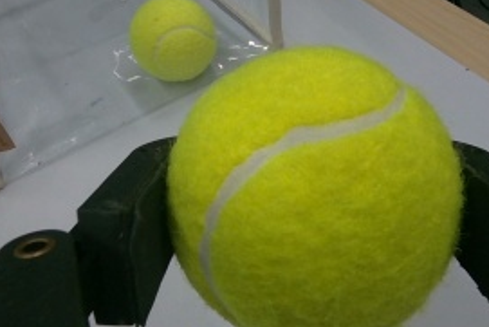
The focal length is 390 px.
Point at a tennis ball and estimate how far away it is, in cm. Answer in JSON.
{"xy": [314, 185], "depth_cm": 6.5}
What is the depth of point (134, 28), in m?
0.289
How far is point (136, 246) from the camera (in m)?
0.069
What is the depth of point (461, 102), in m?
0.313
